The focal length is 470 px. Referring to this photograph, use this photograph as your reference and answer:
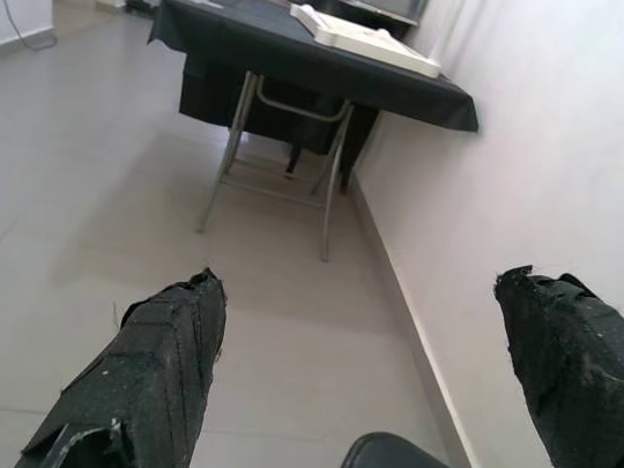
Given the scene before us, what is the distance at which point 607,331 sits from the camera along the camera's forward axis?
2.87 inches

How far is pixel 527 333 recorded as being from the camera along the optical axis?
0.091 meters

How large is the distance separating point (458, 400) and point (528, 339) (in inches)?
45.26

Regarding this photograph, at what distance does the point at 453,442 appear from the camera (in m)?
1.103

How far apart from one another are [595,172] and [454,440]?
0.674 m

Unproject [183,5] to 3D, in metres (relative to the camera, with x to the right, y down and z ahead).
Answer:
(-0.307, -0.547, 1.133)

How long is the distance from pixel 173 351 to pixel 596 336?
0.220ft

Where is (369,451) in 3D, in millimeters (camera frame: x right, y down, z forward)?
(77, 291, 625)

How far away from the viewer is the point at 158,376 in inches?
2.73

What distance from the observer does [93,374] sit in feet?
0.222

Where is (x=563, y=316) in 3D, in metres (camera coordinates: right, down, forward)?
(0.044, 0.014, 0.080)

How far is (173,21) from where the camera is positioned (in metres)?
1.133

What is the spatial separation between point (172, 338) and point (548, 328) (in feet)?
0.213

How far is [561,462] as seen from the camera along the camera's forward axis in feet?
0.261

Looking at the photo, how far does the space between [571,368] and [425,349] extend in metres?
1.293

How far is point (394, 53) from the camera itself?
133.8 centimetres

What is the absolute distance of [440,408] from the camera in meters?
1.176

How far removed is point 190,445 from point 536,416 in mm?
64
